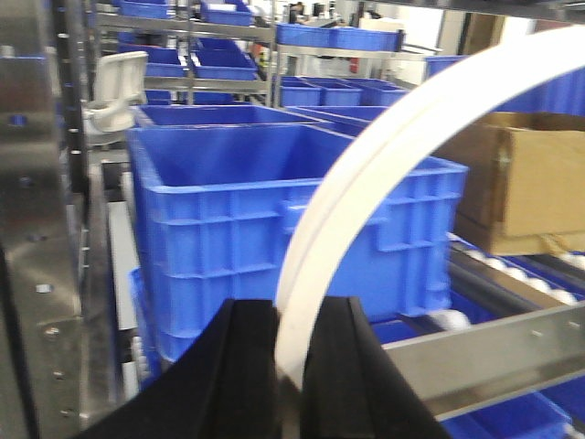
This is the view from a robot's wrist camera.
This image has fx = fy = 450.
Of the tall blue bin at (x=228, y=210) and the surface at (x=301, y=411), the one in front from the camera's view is the surface at (x=301, y=411).
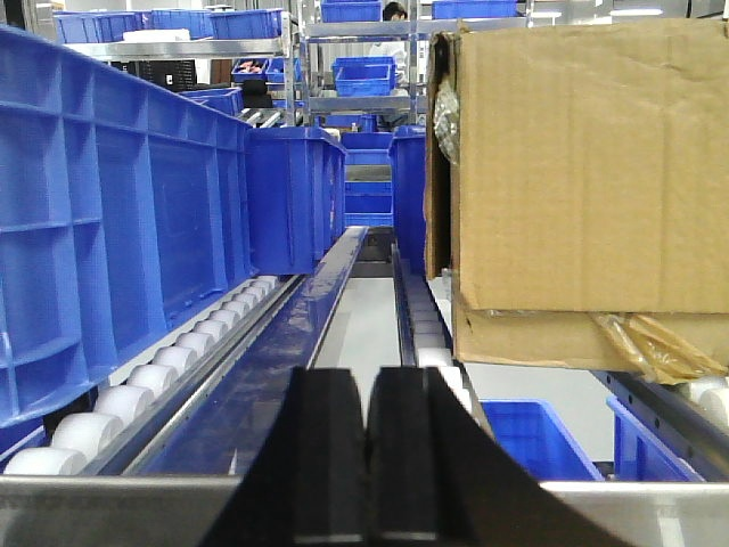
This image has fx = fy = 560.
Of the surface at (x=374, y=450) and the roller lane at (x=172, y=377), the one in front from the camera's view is the surface at (x=374, y=450).
